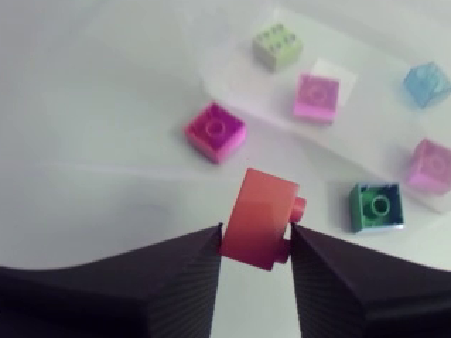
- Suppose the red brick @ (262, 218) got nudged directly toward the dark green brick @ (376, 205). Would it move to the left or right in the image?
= right
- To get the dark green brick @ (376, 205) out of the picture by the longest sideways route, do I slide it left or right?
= left
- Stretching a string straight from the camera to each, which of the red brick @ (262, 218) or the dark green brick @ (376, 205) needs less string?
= the red brick
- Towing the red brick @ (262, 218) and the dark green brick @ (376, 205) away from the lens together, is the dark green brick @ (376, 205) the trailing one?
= no
